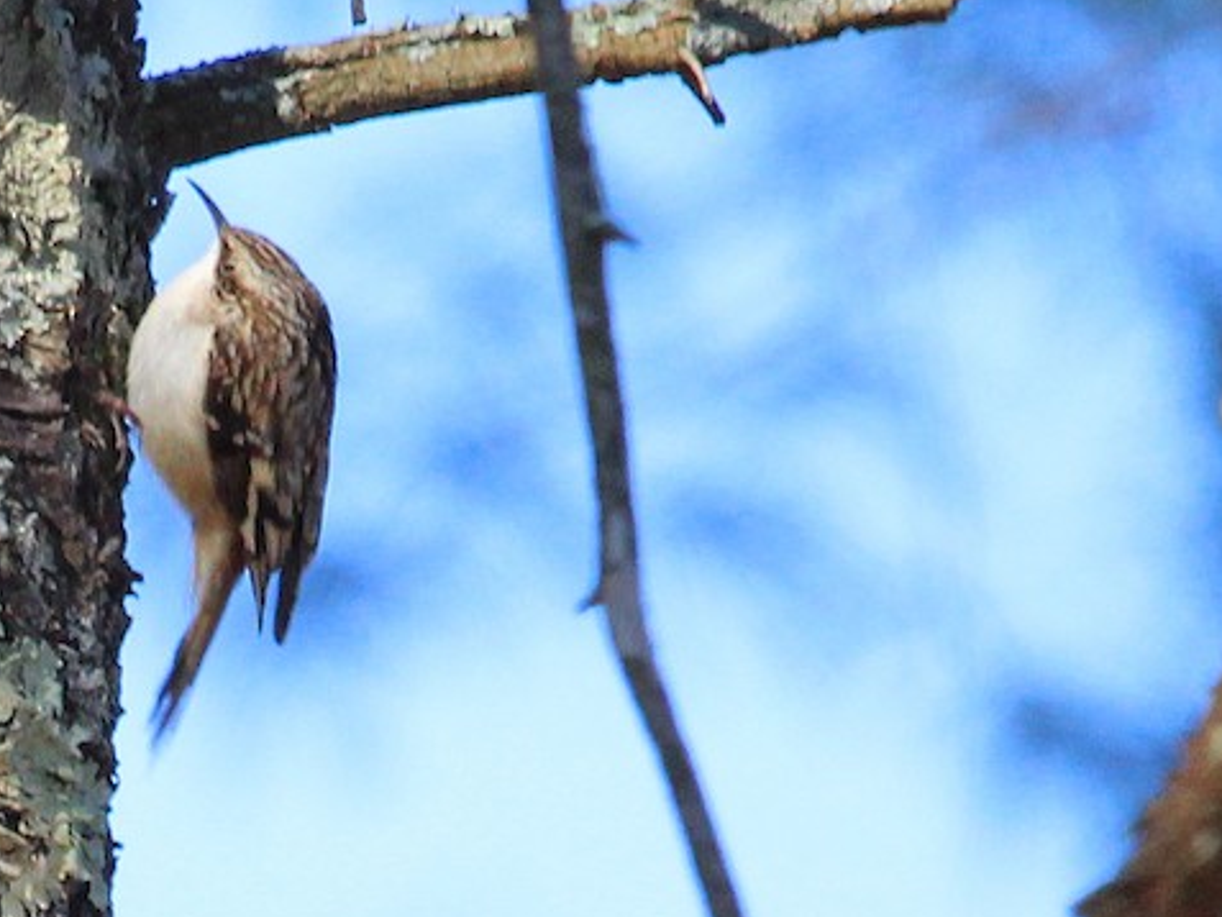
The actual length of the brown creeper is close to 11.7 cm.
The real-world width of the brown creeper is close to 4.4 cm.
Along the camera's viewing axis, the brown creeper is 107.9 cm out.
